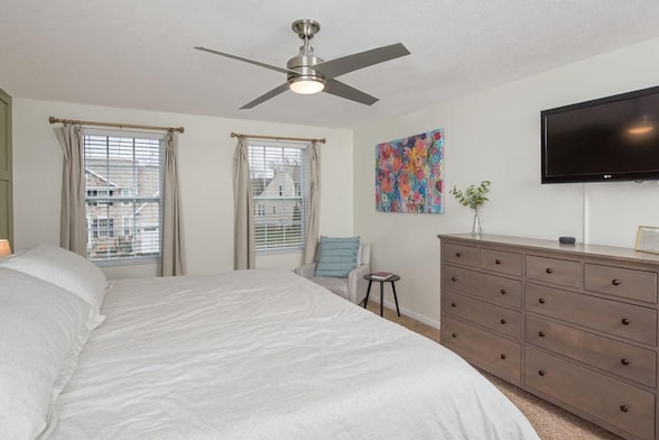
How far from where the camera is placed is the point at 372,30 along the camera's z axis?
2.21 metres

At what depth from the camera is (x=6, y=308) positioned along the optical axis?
3.90 feet

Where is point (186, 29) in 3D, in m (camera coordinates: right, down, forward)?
(-0.85, -1.12, 2.19)

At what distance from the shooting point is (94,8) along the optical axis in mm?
1939

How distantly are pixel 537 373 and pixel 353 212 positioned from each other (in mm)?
3341

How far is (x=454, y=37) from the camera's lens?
2.33 meters

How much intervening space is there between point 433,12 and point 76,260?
2525mm

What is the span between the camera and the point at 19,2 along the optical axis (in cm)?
188

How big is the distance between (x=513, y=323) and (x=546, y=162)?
1.21 metres

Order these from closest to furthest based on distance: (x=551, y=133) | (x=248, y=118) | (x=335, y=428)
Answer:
(x=335, y=428) < (x=551, y=133) < (x=248, y=118)

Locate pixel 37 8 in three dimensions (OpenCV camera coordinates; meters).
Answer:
(-1.54, -1.11, 1.93)

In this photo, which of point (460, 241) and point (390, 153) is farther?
point (390, 153)

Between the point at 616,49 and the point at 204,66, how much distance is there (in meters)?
2.88

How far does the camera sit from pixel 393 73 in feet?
9.76

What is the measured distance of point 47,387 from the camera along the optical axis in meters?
1.09

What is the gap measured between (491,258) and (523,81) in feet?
4.96

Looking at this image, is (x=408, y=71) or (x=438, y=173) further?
(x=438, y=173)

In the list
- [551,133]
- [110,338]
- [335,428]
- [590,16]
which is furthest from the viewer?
[551,133]

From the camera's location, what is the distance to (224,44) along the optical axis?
7.80 ft

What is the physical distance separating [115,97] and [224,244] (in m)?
1.98

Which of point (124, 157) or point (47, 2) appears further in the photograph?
point (124, 157)

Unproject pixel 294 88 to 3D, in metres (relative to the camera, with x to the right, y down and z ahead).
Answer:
(-0.20, -0.75, 2.12)
